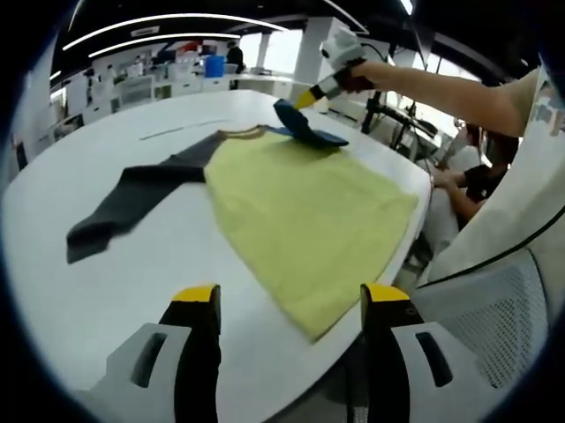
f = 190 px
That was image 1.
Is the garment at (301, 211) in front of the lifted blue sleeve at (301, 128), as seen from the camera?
yes
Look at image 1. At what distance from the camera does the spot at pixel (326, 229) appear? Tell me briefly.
It's 9.6 inches away.
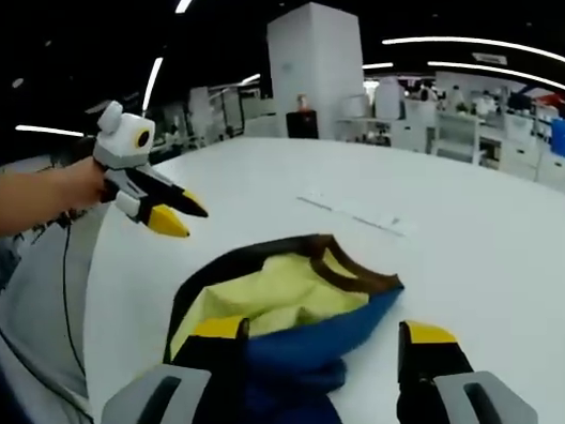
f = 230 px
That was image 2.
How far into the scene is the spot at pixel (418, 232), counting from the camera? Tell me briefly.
13.5 inches from the camera.
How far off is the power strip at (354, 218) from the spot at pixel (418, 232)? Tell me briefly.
About 5.1 inches apart.
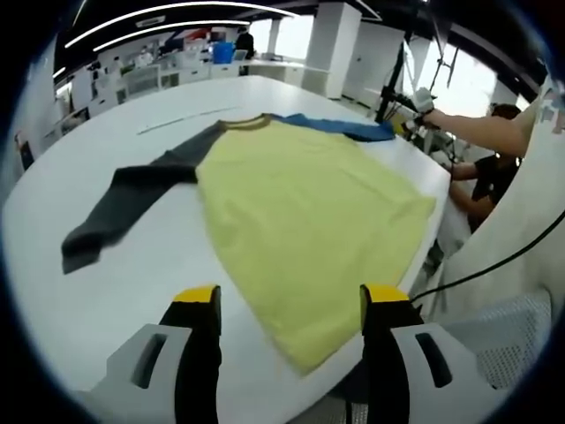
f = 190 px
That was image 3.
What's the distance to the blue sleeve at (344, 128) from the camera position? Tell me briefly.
About 17.9 inches.
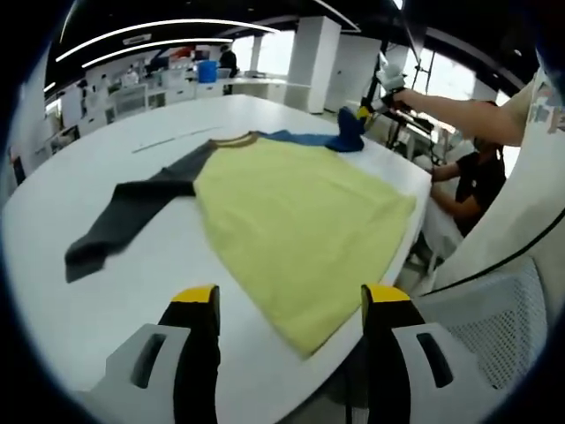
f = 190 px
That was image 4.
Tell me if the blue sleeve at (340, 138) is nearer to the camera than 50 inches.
yes
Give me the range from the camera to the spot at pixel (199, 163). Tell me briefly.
12.7 inches, roughly.
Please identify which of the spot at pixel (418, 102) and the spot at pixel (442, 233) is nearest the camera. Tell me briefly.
The spot at pixel (418, 102), I think.
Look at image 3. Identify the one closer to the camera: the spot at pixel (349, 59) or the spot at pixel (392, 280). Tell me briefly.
I'd say the spot at pixel (392, 280).
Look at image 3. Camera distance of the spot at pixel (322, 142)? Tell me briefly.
14.4 inches.
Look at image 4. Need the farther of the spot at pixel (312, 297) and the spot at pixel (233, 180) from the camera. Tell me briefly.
The spot at pixel (233, 180) is farther.
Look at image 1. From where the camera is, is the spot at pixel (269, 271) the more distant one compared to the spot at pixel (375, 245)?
no
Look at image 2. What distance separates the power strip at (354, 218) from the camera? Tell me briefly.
It's 16.9 inches away.
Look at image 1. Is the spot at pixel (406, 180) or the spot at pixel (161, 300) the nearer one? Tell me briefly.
The spot at pixel (161, 300) sits closer.
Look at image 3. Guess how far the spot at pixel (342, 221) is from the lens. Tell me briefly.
I'd say 9.1 inches.
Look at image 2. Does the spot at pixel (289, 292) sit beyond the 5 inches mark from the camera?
yes
